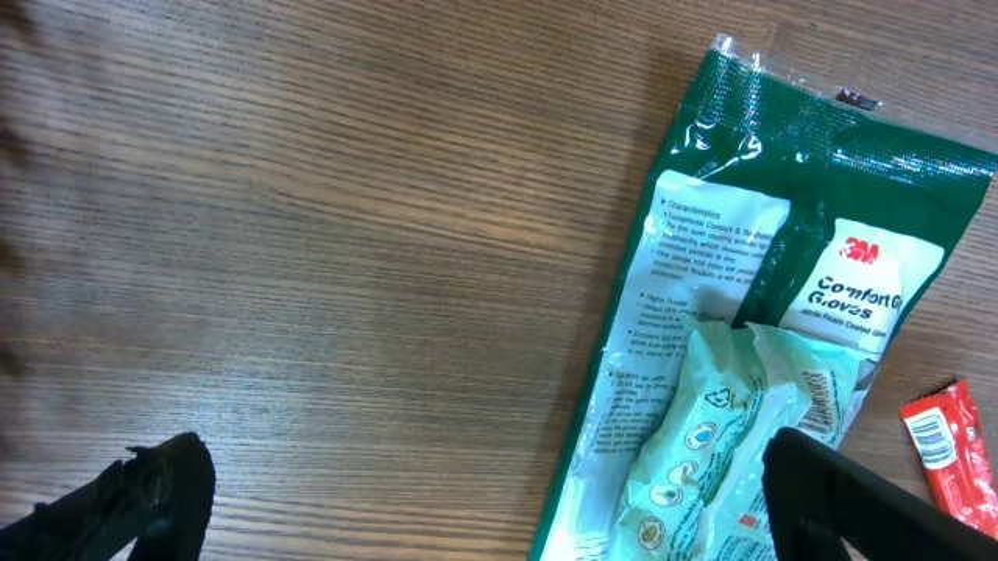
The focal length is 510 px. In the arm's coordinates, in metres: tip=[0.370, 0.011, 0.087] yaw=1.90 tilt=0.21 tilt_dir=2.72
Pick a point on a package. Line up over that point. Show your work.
Package: at (808, 204)
Going straight down, the gripper lands at: (459, 292)
Gap right in the image ≈ 0.127 m
Gap up in the image ≈ 0.034 m
Image right, in the arm's axes = (cos(yaw), sin(yaw)) = (cos(1.90), sin(1.90)) = (-0.323, 0.946)
Image up, in the arm's axes = (-sin(yaw), cos(yaw)) = (-0.946, -0.323)
Move = gap right × image right + gap up × image up = 0.127 × (-0.323, 0.946) + 0.034 × (-0.946, -0.323) = (-0.073, 0.109) m
Target = tip + move = (0.370, 0.011) + (-0.073, 0.109) = (0.297, 0.120) m
Distance to move = √((-0.073)² + 0.109²) = 0.131 m
Already lined up (within 0.02 m)? 0.131 ≥ 0.02, so no
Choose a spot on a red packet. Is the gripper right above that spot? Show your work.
Red packet: at (941, 415)
Going straight down, the gripper lands at: (459, 292)
Gap right in the image ≈ 0.231 m
Gap up in the image ≈ -0.070 m
Image right, in the arm's axes = (cos(yaw), sin(yaw)) = (cos(1.90), sin(1.90)) = (-0.323, 0.946)
Image up, in the arm's axes = (-sin(yaw), cos(yaw)) = (-0.946, -0.323)
Move = gap right × image right + gap up × image up = 0.231 × (-0.323, 0.946) + (-0.070) × (-0.946, -0.323) = (-0.008, 0.241) m
Target = tip + move = (0.370, 0.011) + (-0.008, 0.241) = (0.362, 0.252) m
Distance to move = √((-0.008)² + 0.241²) = 0.241 m
Lined up (within 0.02 m)? 0.241 ≥ 0.02, so no
